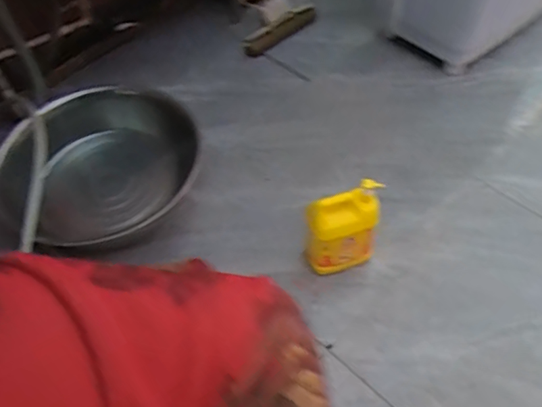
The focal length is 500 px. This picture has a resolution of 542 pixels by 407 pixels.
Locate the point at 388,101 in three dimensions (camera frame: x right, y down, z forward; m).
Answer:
(0.409, -0.357, 1.749)

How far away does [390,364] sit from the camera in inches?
53.67

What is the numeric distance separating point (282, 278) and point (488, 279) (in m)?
0.602

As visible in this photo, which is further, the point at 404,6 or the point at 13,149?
the point at 404,6

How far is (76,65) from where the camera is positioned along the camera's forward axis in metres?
1.664

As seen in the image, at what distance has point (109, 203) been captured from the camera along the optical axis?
5.247 ft

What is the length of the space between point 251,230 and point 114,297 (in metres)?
1.380

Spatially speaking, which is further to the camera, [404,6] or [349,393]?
[404,6]

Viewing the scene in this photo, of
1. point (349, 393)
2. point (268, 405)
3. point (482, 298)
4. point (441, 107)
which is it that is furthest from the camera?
point (441, 107)

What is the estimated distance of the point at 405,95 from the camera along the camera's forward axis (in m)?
1.743

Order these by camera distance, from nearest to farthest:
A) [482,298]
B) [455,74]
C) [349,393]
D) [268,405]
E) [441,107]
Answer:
[268,405], [349,393], [482,298], [441,107], [455,74]

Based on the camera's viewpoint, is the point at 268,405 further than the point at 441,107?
No

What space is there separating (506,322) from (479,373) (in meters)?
0.166

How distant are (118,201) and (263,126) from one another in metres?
0.543

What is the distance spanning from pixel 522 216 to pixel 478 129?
1.209 feet

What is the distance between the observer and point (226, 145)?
1.630 meters

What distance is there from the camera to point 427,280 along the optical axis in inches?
57.23

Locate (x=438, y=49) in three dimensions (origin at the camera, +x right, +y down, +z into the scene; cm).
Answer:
(65.9, -60.4, 196.8)

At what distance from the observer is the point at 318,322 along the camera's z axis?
1419 millimetres

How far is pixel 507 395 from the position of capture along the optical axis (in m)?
1.310

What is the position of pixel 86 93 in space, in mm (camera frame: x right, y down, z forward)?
(-568, -339, 1546)

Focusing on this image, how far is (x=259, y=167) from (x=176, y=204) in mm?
334

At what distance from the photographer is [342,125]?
1758 mm
